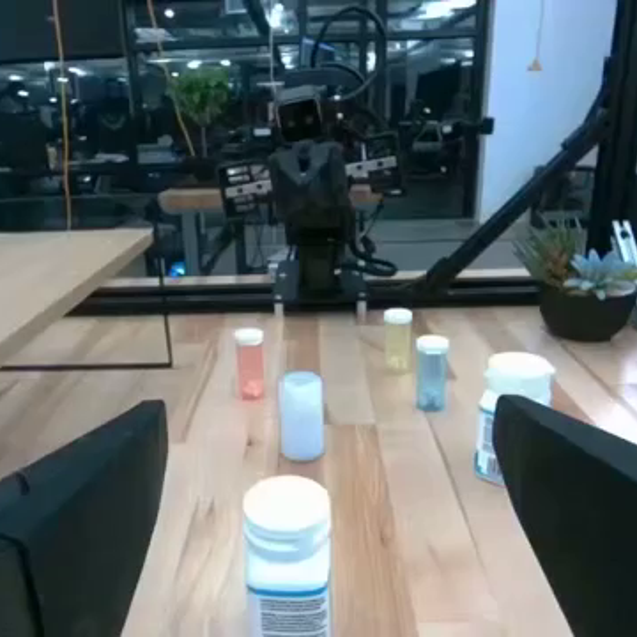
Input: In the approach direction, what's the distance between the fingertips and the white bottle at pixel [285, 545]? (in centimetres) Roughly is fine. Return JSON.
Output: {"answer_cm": 9}
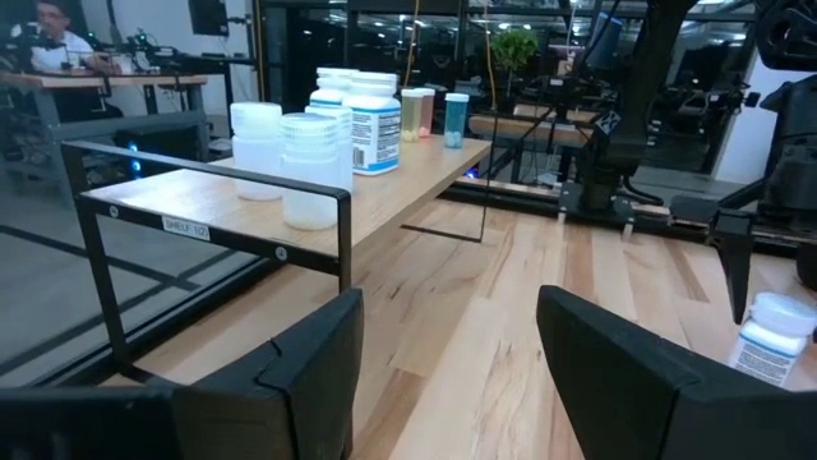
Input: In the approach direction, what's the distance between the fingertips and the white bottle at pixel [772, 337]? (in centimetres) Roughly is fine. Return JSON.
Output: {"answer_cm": 18}
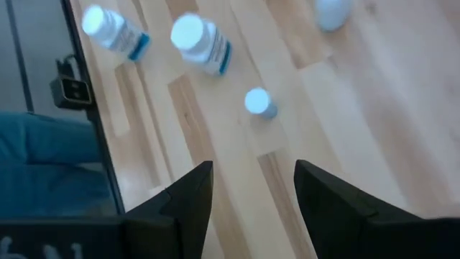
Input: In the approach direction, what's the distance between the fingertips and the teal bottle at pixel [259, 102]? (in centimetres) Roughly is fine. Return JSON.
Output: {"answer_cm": 14}
